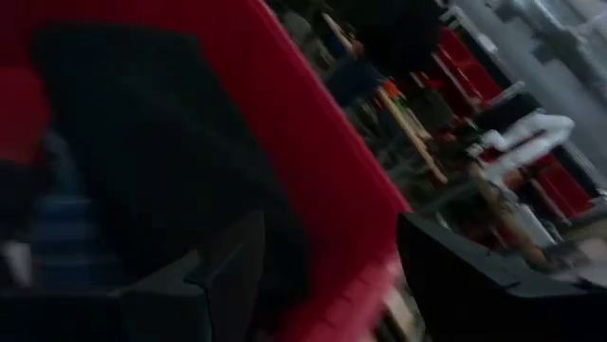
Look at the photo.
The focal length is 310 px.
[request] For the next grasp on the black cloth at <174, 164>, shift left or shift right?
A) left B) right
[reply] A
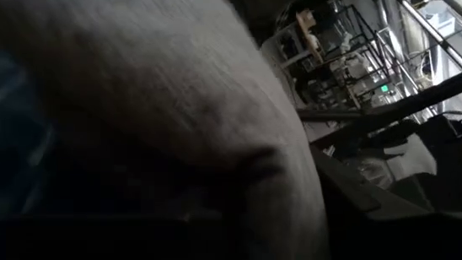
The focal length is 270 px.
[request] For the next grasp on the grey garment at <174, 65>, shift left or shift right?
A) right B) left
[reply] B
